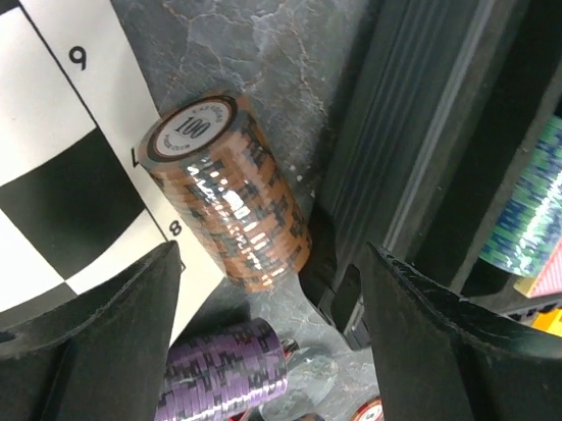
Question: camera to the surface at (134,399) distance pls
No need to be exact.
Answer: 10 centimeters

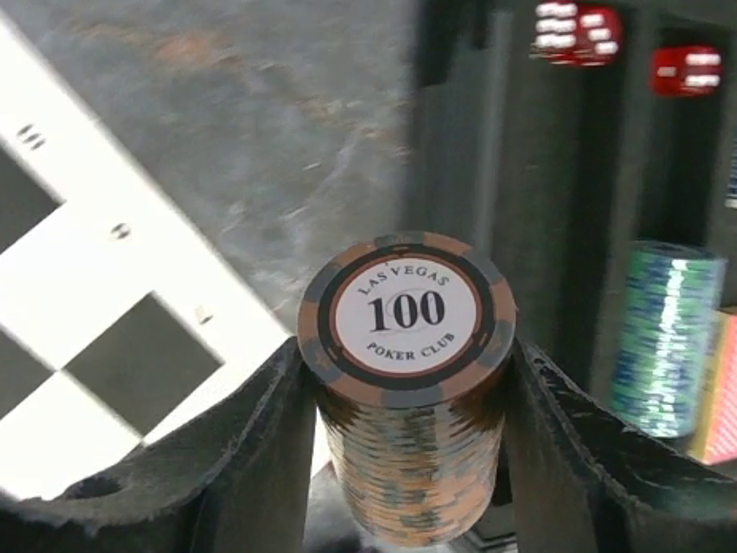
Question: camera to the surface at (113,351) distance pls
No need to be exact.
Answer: 23 centimeters

